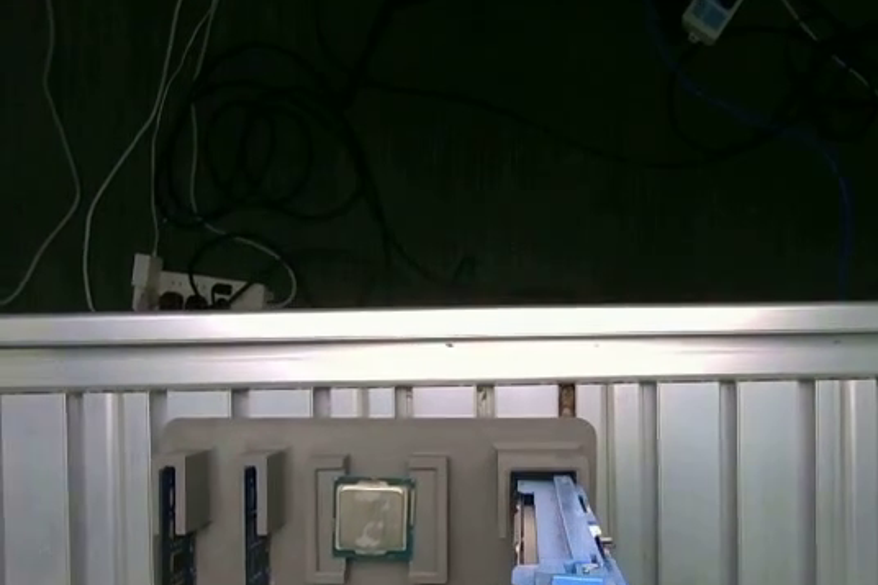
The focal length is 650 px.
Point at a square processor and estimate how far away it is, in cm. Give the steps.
Position in the image: (372, 516)
Edges: (372, 558), (374, 478)
Apparent span = √((374 - 372)² + (558 - 478)²) = 80 px
Real span ≈ 3.7 cm
Depth = focal length · real span / apparent span = 650 · 3.7 / 80 = 30.1 cm
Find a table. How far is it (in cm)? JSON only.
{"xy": [819, 510], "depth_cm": 32.4}
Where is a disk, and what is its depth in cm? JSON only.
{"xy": [561, 533], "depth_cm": 17.9}
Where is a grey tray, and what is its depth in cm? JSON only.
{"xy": [467, 446], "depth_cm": 30.9}
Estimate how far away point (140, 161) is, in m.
1.145
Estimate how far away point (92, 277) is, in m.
1.143
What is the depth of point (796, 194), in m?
1.171
